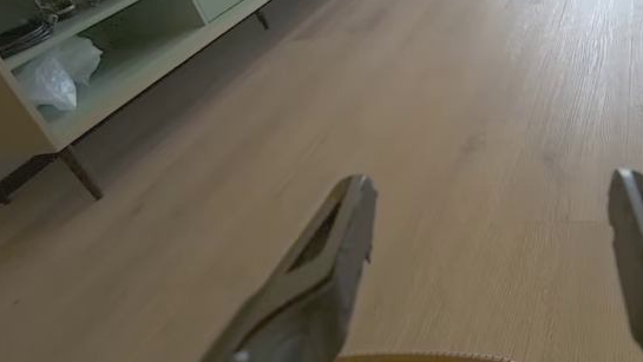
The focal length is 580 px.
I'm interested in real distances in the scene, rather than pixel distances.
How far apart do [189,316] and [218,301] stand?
0.047 meters

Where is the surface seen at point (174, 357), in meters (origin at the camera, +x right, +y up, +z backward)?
(-0.190, -0.237, -0.922)

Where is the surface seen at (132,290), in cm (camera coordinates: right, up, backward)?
(-29.3, -17.2, -110.2)

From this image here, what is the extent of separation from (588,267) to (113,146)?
1.321m

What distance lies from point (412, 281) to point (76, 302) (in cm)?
60.9

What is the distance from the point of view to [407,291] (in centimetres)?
81.5

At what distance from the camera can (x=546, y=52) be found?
46.88 inches

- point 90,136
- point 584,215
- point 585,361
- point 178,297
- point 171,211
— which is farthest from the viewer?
point 90,136

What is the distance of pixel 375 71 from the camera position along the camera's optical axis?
1.455m

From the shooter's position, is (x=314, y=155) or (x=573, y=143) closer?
(x=573, y=143)

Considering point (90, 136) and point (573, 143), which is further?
point (90, 136)

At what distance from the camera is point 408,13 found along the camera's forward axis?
1.701 m

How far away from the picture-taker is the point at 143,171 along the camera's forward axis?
4.891 feet

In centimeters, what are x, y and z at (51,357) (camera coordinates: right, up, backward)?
(-38.6, -25.6, -104.5)

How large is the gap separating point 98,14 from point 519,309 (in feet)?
3.710

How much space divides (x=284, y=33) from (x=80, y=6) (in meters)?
0.639

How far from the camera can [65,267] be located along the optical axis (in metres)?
1.257

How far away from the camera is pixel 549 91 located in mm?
1063

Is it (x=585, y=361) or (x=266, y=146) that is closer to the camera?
(x=585, y=361)

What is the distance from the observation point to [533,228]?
31.53 inches

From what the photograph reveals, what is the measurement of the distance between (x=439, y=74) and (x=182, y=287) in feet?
2.191

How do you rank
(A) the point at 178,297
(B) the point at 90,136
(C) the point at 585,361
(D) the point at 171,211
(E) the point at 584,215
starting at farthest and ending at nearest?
(B) the point at 90,136 > (D) the point at 171,211 > (A) the point at 178,297 > (E) the point at 584,215 > (C) the point at 585,361

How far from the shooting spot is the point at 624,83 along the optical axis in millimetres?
978
